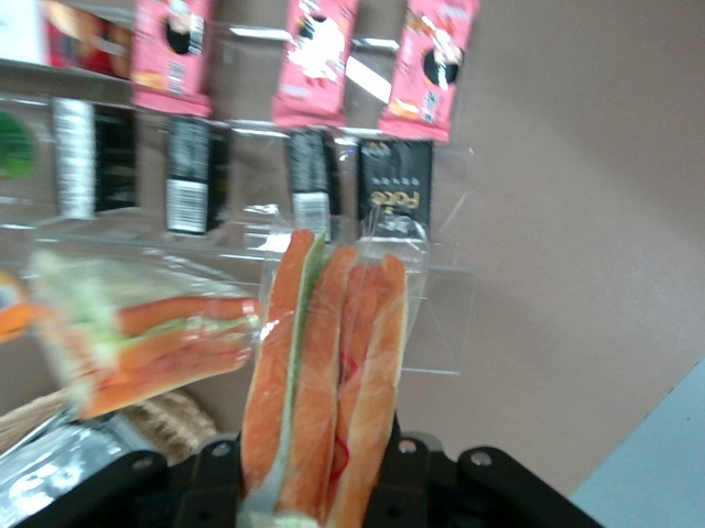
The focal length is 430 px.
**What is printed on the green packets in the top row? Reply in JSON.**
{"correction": "The packets in the top row are pink, not green", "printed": "cartoon-like figures"}

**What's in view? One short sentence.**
Clear-wrapped sandwiches, pink packets, dark packets, a silvery wrapper, something woven and a black gripper are in view.

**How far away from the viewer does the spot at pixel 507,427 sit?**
47.6 centimetres

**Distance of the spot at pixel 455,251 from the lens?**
42.5 centimetres

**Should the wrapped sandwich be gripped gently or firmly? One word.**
Gently

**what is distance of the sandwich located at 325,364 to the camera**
12.7 centimetres

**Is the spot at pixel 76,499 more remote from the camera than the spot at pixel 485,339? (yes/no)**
no

